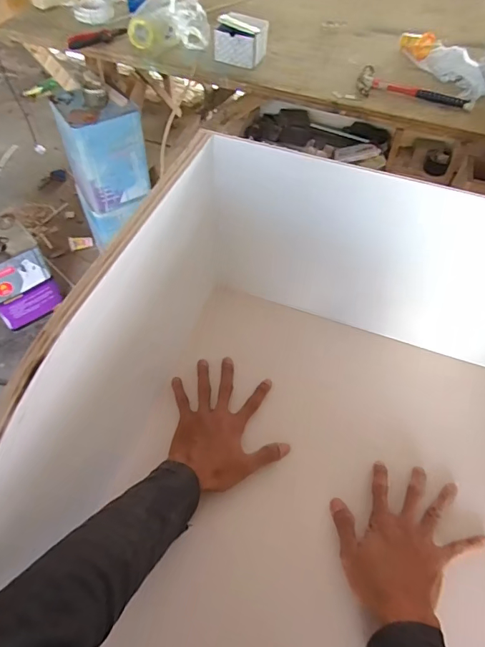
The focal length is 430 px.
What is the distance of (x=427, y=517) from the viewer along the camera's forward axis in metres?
0.510

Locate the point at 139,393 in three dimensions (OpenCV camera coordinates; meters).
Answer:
(-0.129, 0.087, 0.542)

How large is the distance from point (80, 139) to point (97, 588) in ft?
4.416

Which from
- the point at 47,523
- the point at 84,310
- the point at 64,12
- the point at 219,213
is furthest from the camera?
the point at 64,12

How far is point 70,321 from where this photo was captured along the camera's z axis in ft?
1.156

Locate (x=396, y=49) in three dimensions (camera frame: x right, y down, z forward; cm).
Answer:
(46.5, -82.5, 130.5)

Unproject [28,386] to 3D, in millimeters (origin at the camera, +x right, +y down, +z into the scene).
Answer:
(-161, 47, 325)

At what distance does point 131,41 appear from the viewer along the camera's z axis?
4.104ft

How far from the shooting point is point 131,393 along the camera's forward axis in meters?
0.522

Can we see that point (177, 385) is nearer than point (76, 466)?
No

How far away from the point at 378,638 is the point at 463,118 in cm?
119.7

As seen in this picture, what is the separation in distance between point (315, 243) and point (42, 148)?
72.77 inches

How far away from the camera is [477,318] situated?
61.8 cm

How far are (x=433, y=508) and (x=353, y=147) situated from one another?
1.067m

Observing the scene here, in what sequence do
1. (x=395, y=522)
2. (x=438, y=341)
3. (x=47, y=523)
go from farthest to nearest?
(x=438, y=341)
(x=395, y=522)
(x=47, y=523)

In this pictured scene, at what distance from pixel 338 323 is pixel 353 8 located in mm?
1412

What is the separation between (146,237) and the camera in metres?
0.427

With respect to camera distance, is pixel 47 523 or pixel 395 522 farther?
pixel 395 522

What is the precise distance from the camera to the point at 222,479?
51.3cm

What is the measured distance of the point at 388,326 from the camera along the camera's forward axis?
681 millimetres

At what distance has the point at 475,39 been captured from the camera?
1.598 meters

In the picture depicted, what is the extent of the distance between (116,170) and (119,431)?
3.908 feet

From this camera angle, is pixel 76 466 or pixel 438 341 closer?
pixel 76 466
